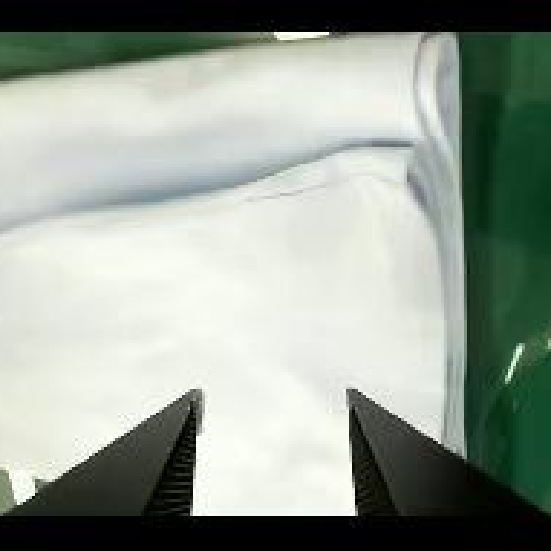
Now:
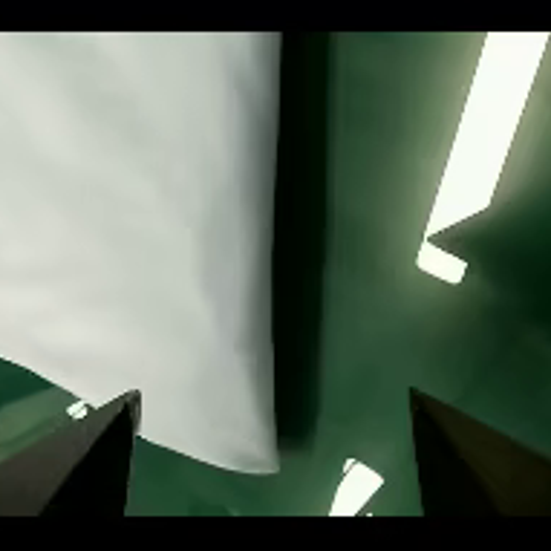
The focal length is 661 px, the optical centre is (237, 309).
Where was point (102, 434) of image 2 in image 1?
on the gripper
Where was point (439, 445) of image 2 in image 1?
on the gripper
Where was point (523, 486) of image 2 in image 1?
on the gripper
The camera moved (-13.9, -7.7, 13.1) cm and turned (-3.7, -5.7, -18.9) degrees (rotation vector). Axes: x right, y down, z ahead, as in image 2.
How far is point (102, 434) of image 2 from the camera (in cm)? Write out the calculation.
Same point in image 1: it moves with the camera, so can't triangulate
Depth by eye: about 13.7 cm
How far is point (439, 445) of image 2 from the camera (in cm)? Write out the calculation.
Same point in image 1: it moves with the camera, so can't triangulate
Depth by eye: about 14.8 cm
